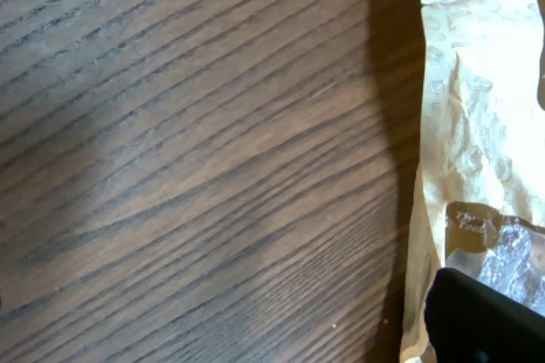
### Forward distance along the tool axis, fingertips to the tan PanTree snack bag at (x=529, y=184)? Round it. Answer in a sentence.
Projected onto the approach axis, the distance from the fingertips to the tan PanTree snack bag at (x=529, y=184) comes to 7 cm.

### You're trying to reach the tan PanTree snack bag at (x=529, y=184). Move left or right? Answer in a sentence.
In this image, the tan PanTree snack bag at (x=529, y=184) sits on the gripper's right.

